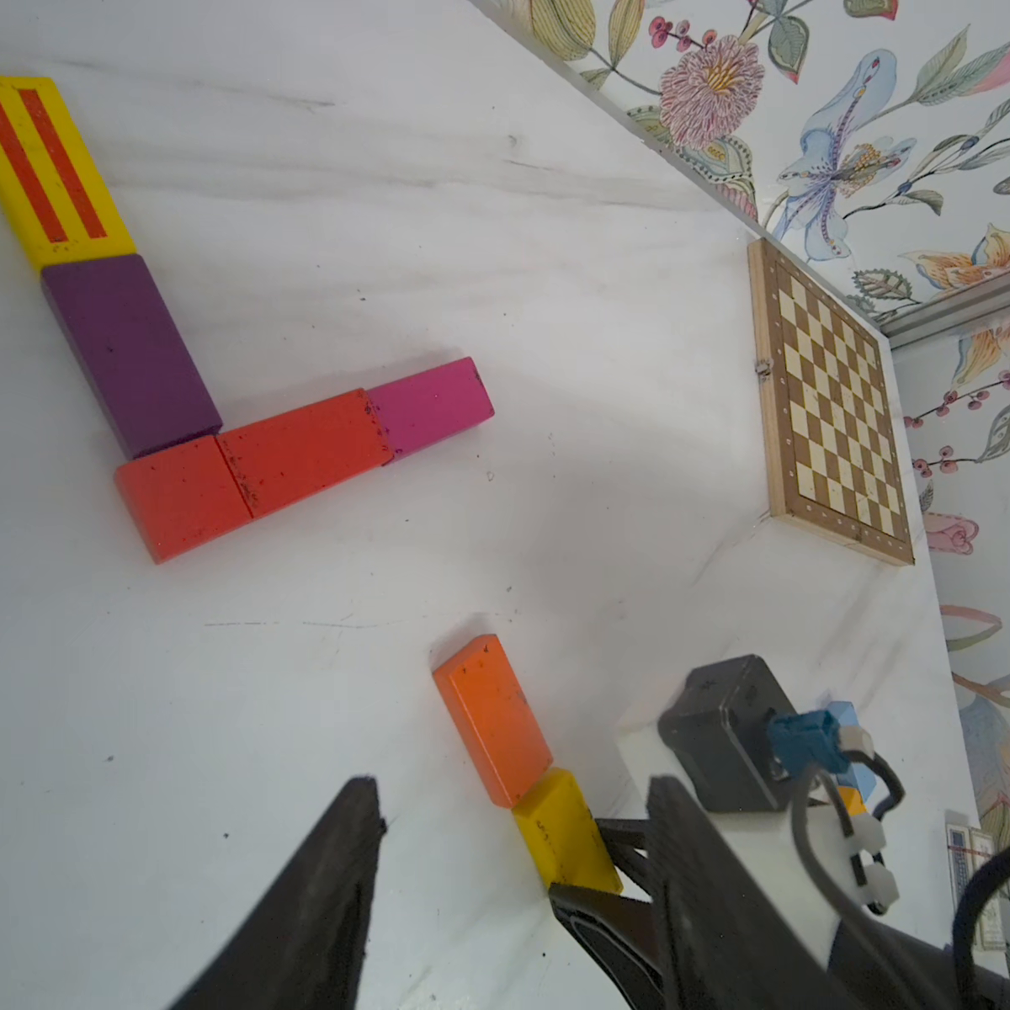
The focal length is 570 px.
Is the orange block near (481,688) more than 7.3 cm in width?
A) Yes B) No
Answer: B
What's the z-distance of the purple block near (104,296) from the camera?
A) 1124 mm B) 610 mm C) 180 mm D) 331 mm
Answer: C
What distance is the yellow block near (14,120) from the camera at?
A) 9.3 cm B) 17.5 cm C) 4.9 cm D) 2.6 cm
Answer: B
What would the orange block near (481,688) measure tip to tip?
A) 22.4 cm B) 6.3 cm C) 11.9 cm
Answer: B
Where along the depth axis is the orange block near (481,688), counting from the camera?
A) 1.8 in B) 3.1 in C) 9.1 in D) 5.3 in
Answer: C
